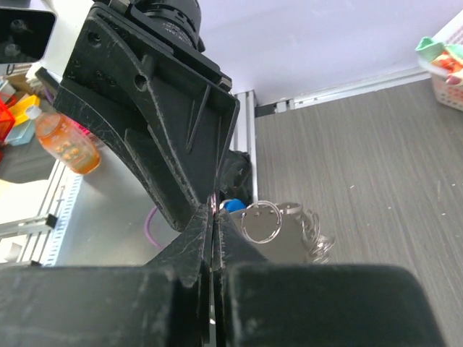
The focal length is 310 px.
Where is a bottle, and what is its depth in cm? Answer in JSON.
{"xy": [64, 141], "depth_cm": 72.3}
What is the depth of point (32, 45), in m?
0.19
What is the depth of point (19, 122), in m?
2.71
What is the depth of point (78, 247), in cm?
69.1
